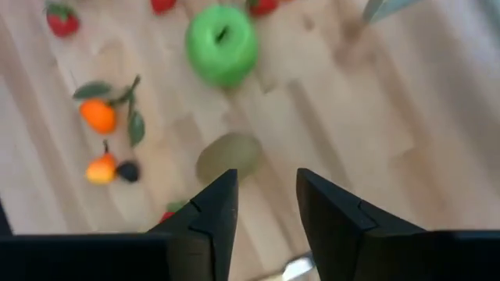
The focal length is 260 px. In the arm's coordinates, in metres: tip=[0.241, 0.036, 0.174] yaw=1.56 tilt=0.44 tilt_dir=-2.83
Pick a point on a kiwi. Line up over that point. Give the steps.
Kiwi: pixel (229, 156)
Spot straight below the gripper: (282, 165)
Error right in the image ≈ -0.052 m
Error up in the image ≈ 0.010 m
Image right, in the arm's axes = (cos(yaw), sin(yaw)) = (cos(1.56), sin(1.56)) = (0.011, 1.000)
Image up, in the arm's axes = (-sin(yaw), cos(yaw)) = (-1.000, 0.011)
Move = error right · image right + error up · image up = -0.052 · (0.011, 1.000) + 0.010 · (-1.000, 0.011) = (-0.011, -0.052) m
Target = tip + move = (0.241, 0.036) + (-0.011, -0.052) = (0.230, -0.016) m
Distance to move = √((-0.011)² + (-0.052)²) = 0.053 m
Lined up already (within 0.02 m)? 0.053 ≥ 0.02, so no
